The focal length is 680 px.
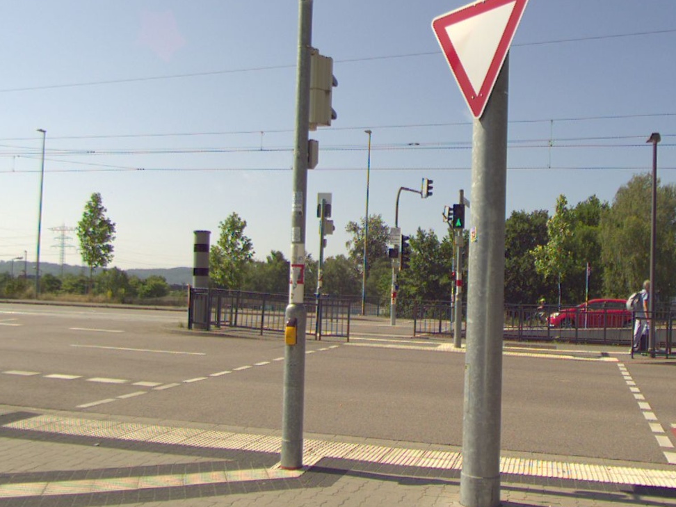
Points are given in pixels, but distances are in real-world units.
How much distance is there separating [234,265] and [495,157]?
4702 centimetres

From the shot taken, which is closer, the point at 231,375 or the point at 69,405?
the point at 69,405

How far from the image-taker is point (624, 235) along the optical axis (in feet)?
217

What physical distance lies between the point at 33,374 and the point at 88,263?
46.4 m

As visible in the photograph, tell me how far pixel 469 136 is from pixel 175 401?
4892 millimetres

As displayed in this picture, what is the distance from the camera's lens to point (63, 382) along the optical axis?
28.6 ft

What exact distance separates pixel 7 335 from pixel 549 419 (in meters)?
11.1

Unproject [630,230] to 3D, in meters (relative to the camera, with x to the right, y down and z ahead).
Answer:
(28.34, -2.19, 64.65)

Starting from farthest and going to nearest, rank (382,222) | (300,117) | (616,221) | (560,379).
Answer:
(616,221) → (382,222) → (560,379) → (300,117)

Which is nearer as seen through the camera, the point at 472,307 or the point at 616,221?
the point at 472,307

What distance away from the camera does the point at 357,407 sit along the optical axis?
7.53m

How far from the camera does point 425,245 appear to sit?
230 feet

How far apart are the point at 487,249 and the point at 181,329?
13.3m

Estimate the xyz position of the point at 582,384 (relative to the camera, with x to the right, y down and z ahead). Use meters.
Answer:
(3.59, 1.85, 9.74)

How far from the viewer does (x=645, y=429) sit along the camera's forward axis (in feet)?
22.4

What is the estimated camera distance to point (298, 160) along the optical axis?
5.38m

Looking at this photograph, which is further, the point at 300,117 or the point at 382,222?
the point at 382,222

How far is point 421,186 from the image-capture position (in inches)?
1263

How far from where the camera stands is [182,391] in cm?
834

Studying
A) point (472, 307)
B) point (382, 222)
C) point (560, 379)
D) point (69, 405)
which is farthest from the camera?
point (382, 222)

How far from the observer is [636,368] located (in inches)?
467

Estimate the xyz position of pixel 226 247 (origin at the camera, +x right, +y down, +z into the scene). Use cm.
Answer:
(-808, -43, 5091)

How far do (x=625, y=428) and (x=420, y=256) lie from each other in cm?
6426
